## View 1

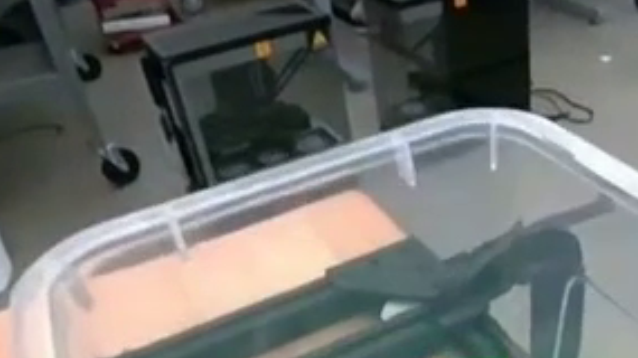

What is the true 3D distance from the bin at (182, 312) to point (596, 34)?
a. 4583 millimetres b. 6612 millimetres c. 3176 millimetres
c
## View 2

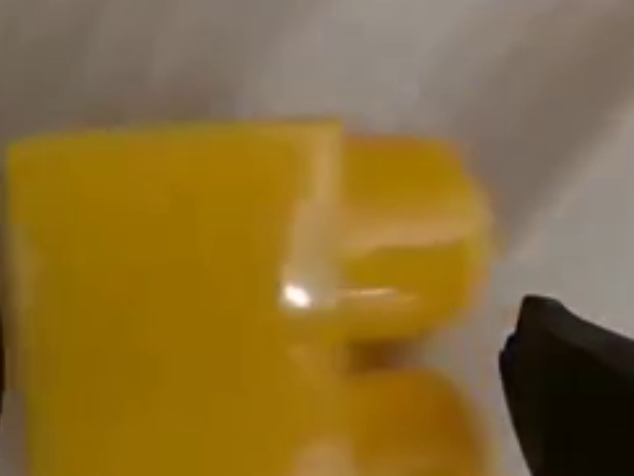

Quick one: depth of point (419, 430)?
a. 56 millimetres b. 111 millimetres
b
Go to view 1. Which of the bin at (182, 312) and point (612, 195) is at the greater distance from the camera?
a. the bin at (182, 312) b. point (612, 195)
a
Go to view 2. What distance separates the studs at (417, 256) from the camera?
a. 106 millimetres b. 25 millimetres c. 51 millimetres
a
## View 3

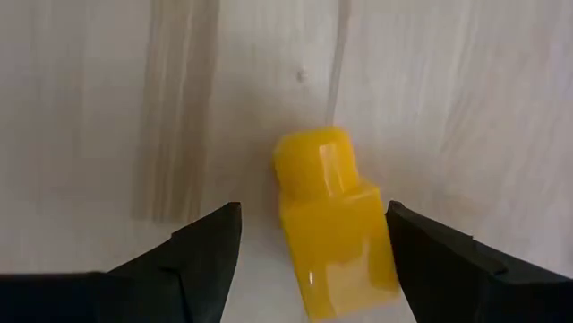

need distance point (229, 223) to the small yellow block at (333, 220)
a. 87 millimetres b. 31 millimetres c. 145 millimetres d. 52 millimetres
b
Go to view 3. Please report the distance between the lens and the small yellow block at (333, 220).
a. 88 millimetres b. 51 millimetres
a
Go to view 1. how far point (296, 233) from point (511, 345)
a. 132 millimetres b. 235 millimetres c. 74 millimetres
a
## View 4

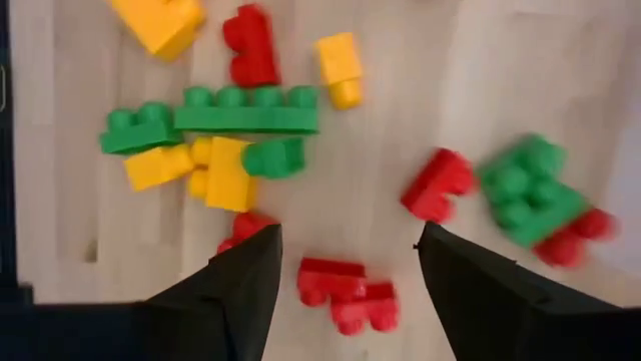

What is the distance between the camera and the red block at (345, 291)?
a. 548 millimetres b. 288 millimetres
b
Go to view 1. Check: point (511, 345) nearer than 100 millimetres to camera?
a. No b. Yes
a
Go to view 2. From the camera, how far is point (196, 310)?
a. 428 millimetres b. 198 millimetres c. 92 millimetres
c
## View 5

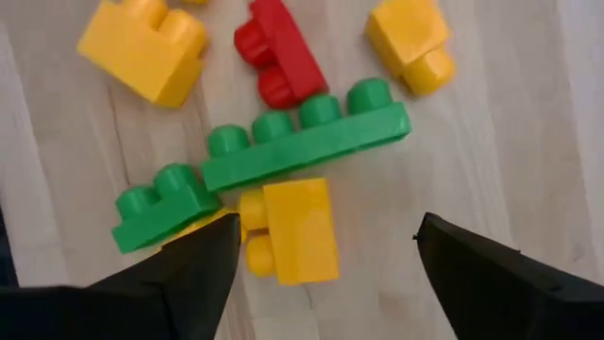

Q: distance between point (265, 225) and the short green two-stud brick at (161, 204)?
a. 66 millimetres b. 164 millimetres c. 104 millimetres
a
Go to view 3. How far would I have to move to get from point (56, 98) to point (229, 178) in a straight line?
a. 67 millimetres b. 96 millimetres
a
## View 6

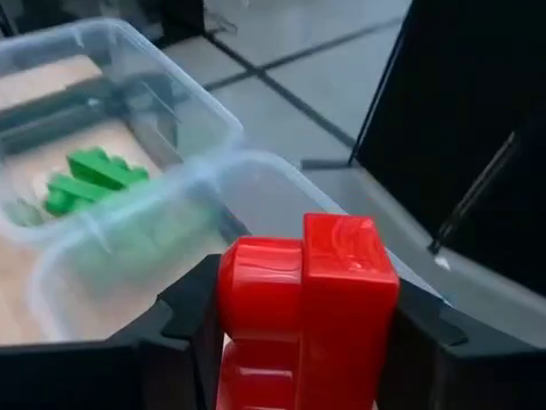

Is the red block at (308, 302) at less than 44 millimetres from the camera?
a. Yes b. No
b
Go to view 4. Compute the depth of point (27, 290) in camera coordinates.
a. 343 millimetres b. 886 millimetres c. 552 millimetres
a
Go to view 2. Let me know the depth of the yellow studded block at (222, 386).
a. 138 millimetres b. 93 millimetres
b
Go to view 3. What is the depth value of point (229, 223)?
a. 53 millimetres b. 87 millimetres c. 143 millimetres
b
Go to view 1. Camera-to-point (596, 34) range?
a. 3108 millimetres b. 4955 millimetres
a
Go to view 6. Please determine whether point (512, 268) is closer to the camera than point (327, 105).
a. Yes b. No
a
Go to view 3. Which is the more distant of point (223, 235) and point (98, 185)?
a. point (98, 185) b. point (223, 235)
a
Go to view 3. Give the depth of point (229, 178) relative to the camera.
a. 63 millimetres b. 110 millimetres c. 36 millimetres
b
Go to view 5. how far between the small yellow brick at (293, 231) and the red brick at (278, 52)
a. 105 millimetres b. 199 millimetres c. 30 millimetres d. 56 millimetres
a
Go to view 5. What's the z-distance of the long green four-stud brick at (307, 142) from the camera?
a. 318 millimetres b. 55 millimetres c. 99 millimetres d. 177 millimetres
d
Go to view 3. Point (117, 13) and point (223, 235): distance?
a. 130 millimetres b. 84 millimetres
b
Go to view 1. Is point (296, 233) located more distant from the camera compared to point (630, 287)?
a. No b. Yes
b
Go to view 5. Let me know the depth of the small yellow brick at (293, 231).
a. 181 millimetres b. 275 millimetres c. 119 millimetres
a
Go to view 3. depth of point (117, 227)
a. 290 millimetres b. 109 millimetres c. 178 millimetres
b
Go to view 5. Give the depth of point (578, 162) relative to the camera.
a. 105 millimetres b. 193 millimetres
b
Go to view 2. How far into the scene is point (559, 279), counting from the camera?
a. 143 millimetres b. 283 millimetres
a
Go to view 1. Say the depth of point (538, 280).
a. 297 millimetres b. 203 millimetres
a
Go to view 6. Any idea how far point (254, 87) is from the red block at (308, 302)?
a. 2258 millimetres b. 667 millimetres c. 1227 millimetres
a
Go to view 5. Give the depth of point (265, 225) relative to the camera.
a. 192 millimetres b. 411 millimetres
a
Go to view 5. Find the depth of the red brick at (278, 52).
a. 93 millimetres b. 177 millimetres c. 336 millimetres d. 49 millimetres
b
